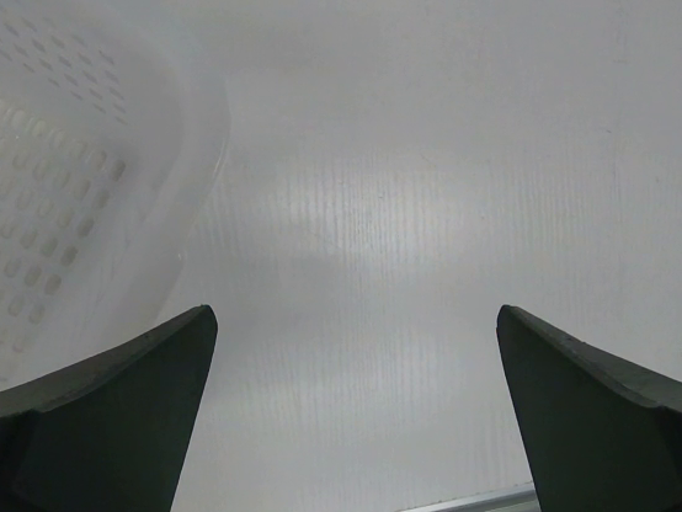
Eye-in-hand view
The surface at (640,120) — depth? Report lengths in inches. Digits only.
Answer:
11.4
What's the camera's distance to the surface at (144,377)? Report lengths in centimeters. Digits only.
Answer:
10.1
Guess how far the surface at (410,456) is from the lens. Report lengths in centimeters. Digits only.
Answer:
28.4
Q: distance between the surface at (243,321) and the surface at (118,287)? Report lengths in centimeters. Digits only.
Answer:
6.5
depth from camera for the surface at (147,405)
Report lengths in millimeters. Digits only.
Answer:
102
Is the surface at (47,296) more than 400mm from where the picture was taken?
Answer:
no
